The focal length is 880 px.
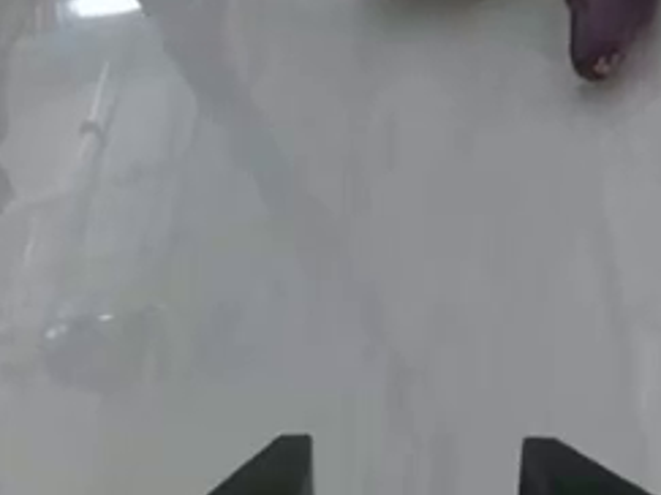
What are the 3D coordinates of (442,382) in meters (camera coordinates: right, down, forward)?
(0.024, 0.029, 0.189)

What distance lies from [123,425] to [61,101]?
0.551 feet

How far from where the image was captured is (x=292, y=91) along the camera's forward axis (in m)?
0.286

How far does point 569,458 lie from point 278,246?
0.150m

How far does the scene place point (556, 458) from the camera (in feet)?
0.316

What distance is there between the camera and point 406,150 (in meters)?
0.243

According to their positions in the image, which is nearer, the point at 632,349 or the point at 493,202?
the point at 632,349

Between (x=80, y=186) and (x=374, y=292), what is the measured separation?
0.426 feet

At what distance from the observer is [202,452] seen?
203mm

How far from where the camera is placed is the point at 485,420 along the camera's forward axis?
0.587 ft

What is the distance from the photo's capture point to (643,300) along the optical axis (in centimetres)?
18.3

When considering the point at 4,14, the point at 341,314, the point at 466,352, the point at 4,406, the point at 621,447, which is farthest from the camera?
the point at 4,14

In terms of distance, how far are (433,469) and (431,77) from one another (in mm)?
127

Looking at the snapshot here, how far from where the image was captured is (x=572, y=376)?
0.178m

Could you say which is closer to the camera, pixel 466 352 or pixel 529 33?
pixel 466 352

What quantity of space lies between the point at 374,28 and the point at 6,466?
173mm

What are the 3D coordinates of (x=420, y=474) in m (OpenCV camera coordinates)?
(0.018, 0.046, 0.176)

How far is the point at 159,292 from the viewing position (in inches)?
9.70

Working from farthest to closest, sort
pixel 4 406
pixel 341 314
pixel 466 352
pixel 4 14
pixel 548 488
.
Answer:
1. pixel 4 14
2. pixel 4 406
3. pixel 341 314
4. pixel 466 352
5. pixel 548 488

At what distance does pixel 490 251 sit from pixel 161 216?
0.109 metres

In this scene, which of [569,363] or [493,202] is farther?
[493,202]

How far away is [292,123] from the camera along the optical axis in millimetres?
274

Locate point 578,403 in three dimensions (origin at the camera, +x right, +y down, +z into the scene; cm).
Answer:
(4.9, 3.1, 17.3)
